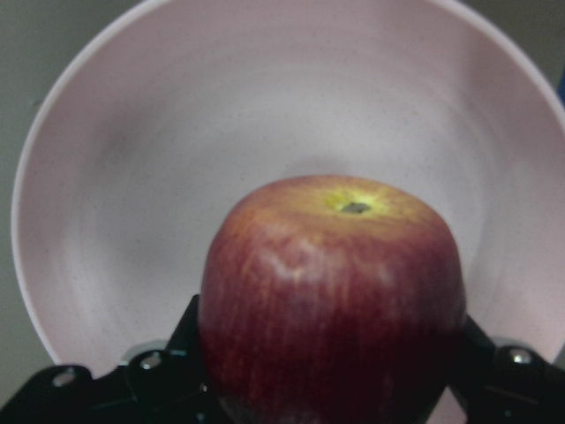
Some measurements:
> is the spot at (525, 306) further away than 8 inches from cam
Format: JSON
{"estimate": false}
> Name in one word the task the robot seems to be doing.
Grasping
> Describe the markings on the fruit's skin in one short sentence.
The skin is dark red with faint lighter streaks and a yellowish patch around the hollow at one end.
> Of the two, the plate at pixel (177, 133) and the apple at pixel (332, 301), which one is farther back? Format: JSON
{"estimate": "plate"}
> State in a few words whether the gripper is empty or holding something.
Holding an apple
